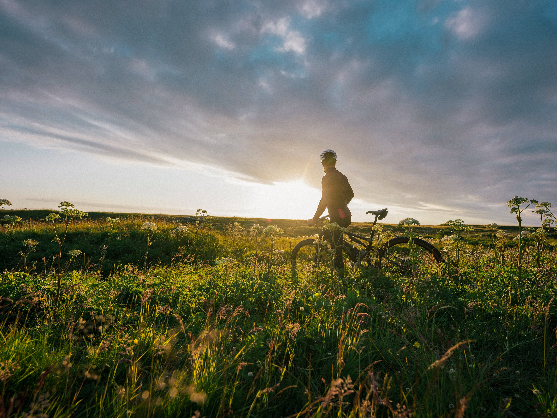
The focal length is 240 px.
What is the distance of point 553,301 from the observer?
3720 millimetres

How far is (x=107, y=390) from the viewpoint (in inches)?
87.1

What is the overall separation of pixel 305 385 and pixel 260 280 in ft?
8.14

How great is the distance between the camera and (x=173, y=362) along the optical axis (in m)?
2.60

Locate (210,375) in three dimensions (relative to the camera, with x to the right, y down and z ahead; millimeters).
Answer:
(-613, 1495, 2170)

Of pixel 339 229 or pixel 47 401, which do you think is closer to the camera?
pixel 47 401

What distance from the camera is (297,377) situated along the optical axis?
2.50 meters

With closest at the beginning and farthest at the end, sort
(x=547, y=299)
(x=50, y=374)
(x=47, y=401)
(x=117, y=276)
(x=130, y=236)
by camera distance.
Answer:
(x=47, y=401) → (x=50, y=374) → (x=547, y=299) → (x=117, y=276) → (x=130, y=236)

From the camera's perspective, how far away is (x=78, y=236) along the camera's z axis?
1185 centimetres

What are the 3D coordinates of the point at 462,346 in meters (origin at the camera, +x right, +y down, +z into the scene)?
(2.05, 1.54, 2.73)

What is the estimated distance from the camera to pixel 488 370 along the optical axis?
8.05ft

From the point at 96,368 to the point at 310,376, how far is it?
6.92ft

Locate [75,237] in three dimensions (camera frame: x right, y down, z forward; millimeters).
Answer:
(-9913, 1438, 11768)

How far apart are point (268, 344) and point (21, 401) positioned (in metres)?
1.88

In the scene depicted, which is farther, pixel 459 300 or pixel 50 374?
pixel 459 300

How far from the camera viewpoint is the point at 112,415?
179cm

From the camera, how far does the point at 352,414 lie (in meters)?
1.72

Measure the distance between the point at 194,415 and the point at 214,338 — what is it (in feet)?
3.48

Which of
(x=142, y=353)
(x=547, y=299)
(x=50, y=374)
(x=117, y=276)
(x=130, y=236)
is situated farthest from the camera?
(x=130, y=236)

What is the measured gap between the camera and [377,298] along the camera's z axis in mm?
4732

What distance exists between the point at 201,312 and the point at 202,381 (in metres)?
1.33

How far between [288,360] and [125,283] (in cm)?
316
